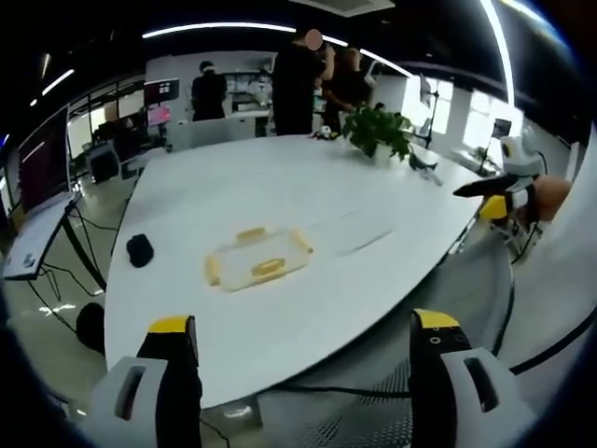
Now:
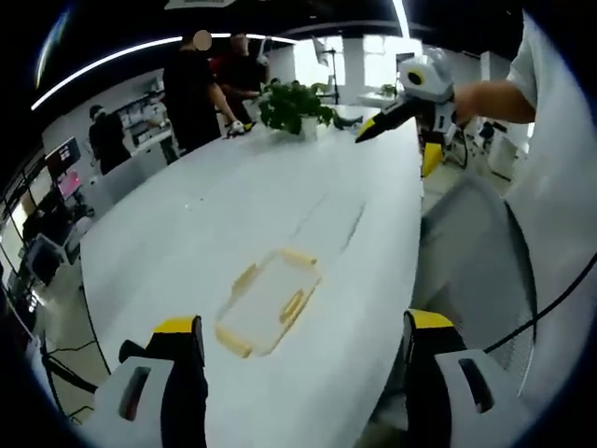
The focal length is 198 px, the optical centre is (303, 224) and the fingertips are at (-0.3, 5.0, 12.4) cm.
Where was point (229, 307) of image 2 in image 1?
[228, 249]
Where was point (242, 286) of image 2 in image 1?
[246, 240]
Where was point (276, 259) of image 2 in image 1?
[285, 235]
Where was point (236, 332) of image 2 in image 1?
[220, 268]
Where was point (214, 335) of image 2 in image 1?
[203, 261]
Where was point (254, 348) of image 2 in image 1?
[221, 283]
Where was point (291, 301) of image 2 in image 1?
[269, 262]
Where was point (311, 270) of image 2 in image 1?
[305, 255]
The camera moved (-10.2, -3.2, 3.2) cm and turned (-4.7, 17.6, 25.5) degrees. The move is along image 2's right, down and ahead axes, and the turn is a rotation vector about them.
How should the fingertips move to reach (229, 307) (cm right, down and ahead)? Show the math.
In image 1: (228, 249)
Lens distortion: too large to triangulate
Depth by eye: about 29.3 cm
Right of the camera: about -12.4 cm
Down from the camera: about 13.8 cm
Offset = (right, down, depth) - fingertips = (-12.4, 13.8, 29.3) - (-0.3, 5.0, 12.4) = (-12.1, 8.8, 16.9) cm
Is that point where the fingertips would close? no
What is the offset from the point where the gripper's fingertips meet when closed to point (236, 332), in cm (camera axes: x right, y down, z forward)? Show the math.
In image 1: (220, 268)
Lens distortion: too large to triangulate
Depth by eye: about 25.8 cm
Right of the camera: about -10.3 cm
Down from the camera: about 16.6 cm
Offset = (right, down, depth) - fingertips = (-10.3, 16.6, 25.8) - (-0.3, 5.0, 12.4) = (-10.0, 11.6, 13.4) cm
Is that point where the fingertips would close? no
